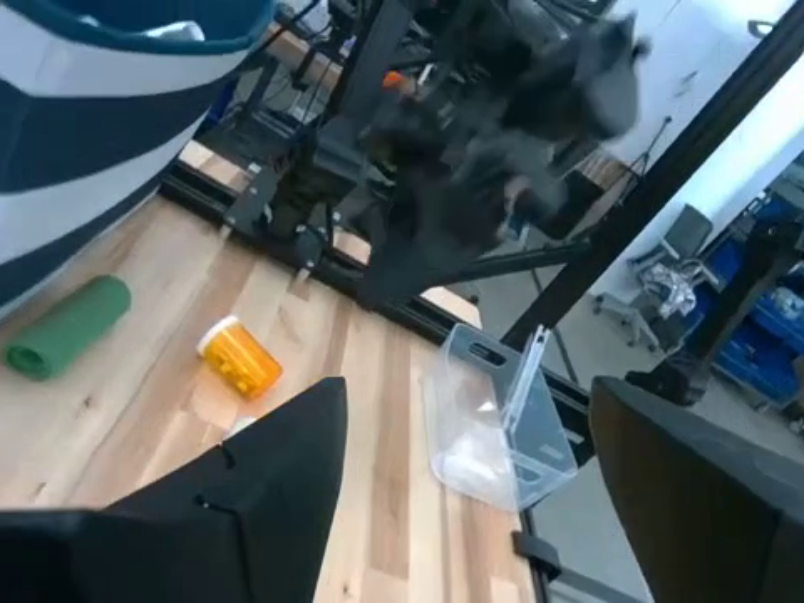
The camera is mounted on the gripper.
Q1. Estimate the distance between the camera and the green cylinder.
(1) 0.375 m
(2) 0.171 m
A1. 1

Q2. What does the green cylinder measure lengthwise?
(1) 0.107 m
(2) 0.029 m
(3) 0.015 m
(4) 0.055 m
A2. 1

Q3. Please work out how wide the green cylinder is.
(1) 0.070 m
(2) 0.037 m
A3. 2

